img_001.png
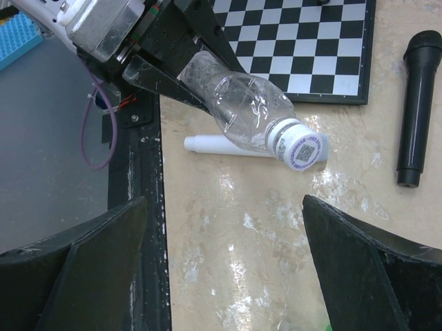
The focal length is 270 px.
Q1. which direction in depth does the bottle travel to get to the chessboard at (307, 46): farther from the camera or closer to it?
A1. farther

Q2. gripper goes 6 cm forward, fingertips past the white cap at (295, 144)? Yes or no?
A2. Yes

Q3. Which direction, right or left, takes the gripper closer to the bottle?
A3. right

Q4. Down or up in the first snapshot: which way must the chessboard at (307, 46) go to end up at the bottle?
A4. down

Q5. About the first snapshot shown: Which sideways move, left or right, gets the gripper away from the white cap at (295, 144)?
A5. left

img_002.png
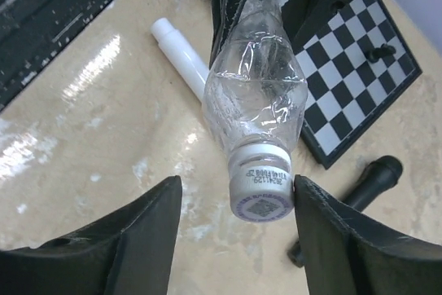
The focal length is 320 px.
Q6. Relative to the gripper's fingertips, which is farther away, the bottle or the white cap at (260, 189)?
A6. bottle

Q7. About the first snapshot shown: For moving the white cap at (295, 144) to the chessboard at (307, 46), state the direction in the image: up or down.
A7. up

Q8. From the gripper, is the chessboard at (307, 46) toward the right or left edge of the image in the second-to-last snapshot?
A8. right

